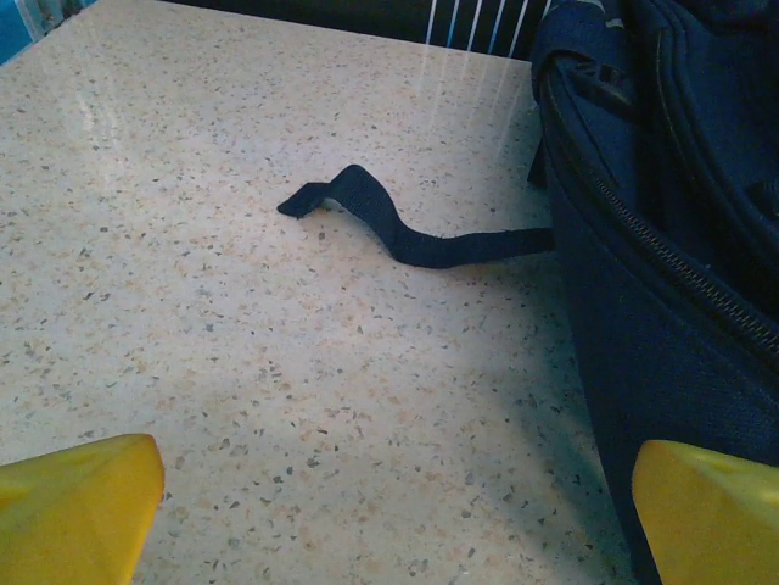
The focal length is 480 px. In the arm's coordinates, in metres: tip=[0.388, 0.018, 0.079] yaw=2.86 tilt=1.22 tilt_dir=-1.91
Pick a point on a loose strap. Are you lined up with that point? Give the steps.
Loose strap: at (414, 241)
Where the gripper would land if lowered vertically: (365, 555)
Offset right in the image ~ 0.017 m
Offset up in the image ~ 0.137 m
Image right, in the arm's axes = (cos(yaw), sin(yaw)) = (cos(2.86), sin(2.86)) = (-0.961, 0.278)
Image up, in the arm's axes = (-sin(yaw), cos(yaw)) = (-0.278, -0.961)
Move = offset right * image right + offset up * image up = 0.017 * (-0.961, 0.278) + 0.137 * (-0.278, -0.961) = (-0.054, -0.127) m
Goal = tip + move = (0.388, 0.018) + (-0.054, -0.127) = (0.334, -0.109) m
Length of the move = sqrt((-0.054)**2 + (-0.127)**2) = 0.138 m
Lined up (within 0.02 m)? 0.138 >= 0.02, so no
